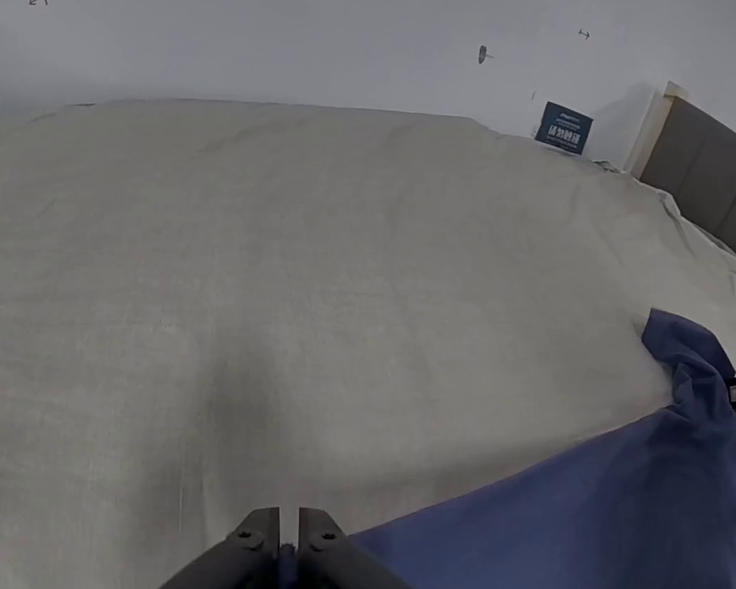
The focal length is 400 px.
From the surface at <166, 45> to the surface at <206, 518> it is 87 centimetres.
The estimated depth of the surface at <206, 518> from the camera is 17 centimetres.
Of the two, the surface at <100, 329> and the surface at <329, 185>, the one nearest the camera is the surface at <100, 329>.
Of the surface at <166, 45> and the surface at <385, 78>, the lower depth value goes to the surface at <166, 45>.
